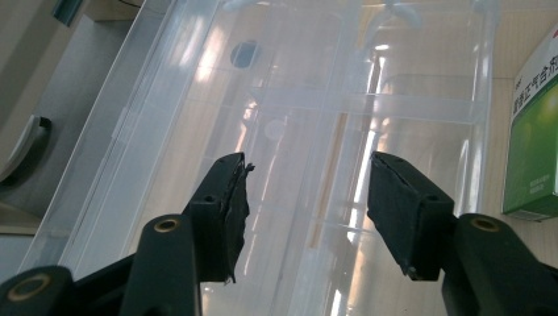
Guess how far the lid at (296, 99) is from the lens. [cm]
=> 36.8 cm
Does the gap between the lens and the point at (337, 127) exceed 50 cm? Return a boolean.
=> false
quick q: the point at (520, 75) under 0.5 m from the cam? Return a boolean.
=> true
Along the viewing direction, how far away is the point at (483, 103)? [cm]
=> 29.0 cm
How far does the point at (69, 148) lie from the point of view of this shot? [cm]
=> 139.2 cm
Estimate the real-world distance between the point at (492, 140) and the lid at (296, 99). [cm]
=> 21.6 cm
